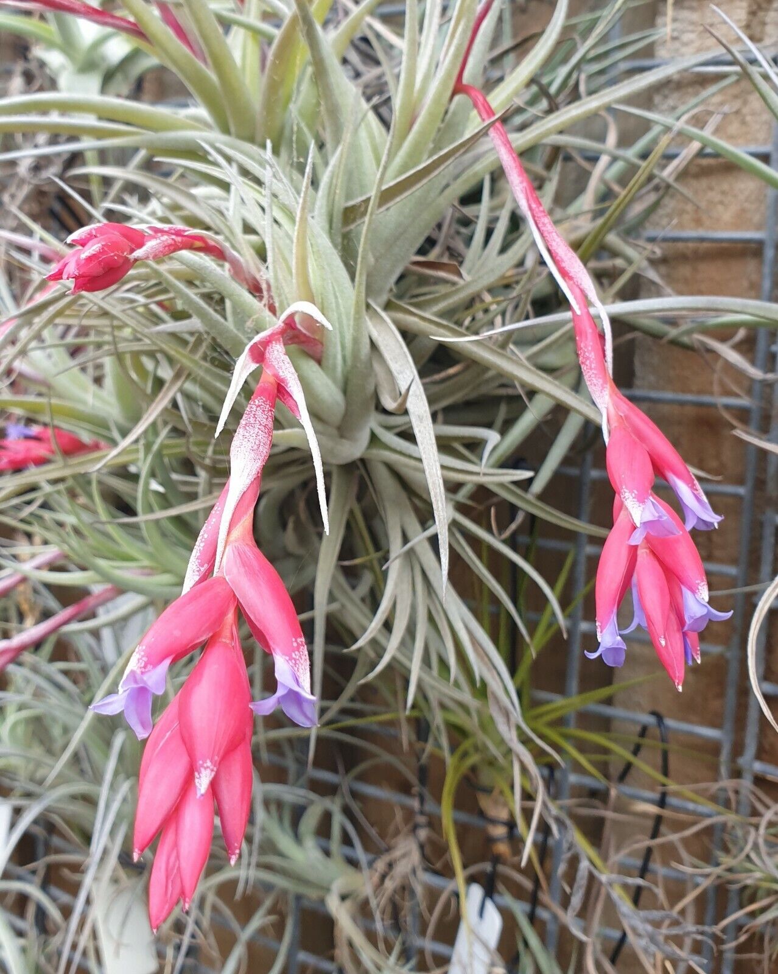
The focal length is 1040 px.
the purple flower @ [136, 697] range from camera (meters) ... 0.22
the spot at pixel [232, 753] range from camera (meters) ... 0.22
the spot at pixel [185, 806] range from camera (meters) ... 0.22
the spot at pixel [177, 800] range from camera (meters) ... 0.22
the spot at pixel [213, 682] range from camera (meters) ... 0.22
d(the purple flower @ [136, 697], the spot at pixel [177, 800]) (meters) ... 0.02
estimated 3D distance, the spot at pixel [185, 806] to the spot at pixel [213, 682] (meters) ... 0.03
